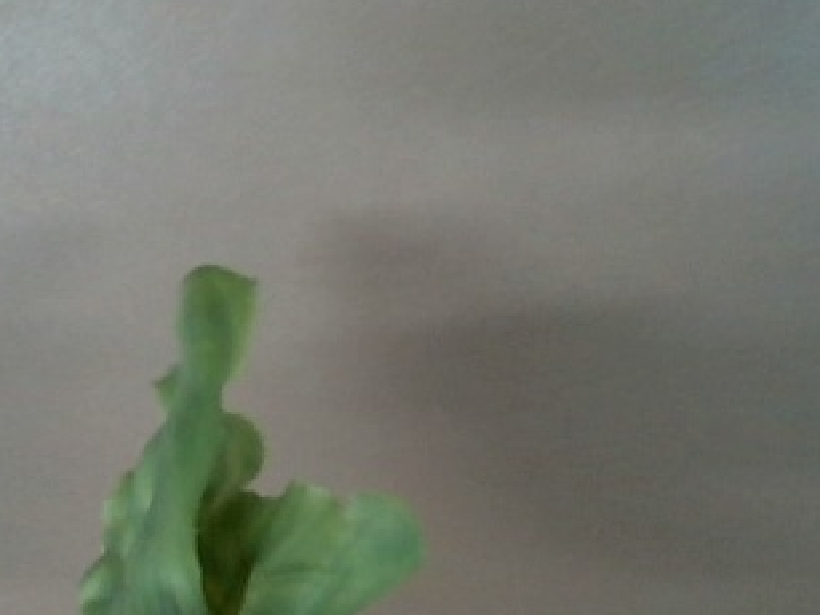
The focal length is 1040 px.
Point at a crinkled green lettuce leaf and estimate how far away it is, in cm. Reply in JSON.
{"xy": [215, 589], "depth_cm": 15.8}
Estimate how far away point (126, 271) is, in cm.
28.7
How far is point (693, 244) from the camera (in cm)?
27.6
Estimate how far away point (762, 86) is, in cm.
26.2
